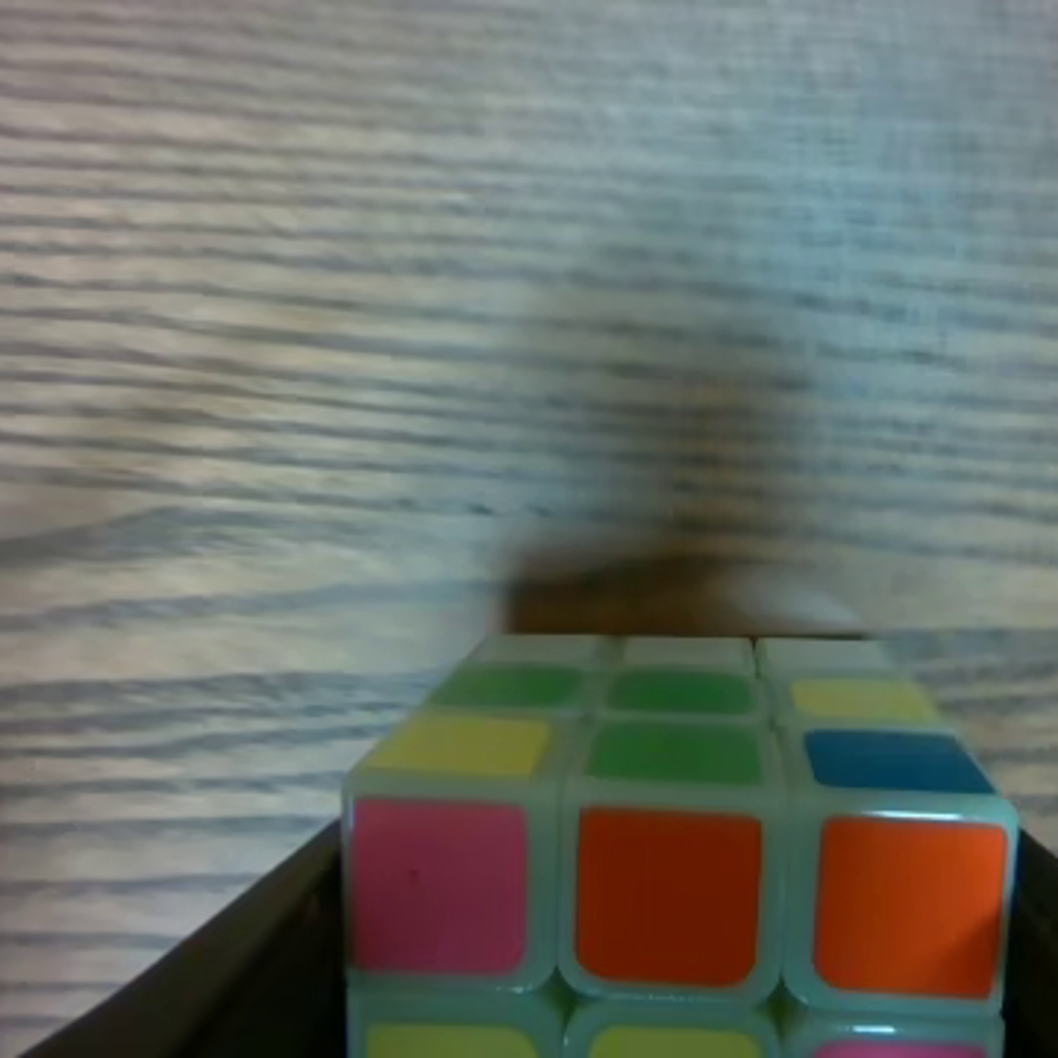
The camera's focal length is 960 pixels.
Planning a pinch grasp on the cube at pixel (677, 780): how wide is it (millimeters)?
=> 18mm
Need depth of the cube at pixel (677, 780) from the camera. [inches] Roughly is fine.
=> 3in
